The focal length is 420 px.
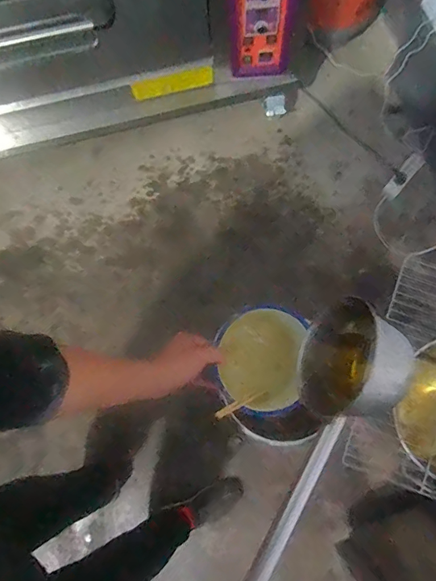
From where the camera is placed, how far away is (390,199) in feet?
4.899

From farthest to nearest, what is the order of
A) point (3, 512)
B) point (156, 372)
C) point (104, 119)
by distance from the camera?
point (104, 119), point (3, 512), point (156, 372)

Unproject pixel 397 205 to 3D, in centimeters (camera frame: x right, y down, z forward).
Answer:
(66.6, -31.4, 151.6)

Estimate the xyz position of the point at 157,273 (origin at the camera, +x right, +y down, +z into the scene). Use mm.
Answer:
(-217, -62, 1542)

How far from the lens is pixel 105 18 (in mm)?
1093

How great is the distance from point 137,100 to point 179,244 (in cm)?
49.1

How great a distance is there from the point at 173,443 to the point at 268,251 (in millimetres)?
747

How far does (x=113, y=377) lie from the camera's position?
54.3cm

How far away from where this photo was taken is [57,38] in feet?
3.658

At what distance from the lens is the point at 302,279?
1.515 m

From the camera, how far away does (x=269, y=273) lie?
5.082ft

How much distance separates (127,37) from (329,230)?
0.876 metres

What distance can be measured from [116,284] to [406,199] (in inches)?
43.73

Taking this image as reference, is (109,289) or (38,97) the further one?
(109,289)

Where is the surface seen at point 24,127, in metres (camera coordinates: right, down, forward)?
(-0.621, -0.527, 1.411)

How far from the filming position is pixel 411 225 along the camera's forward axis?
1.494 metres

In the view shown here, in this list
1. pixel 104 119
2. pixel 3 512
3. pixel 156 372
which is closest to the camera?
pixel 156 372

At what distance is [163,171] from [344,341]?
1157 mm

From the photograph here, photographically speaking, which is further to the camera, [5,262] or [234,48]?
[5,262]

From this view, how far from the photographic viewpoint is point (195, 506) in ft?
4.266

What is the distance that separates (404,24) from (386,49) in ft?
0.326

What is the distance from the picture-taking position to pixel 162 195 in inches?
60.49
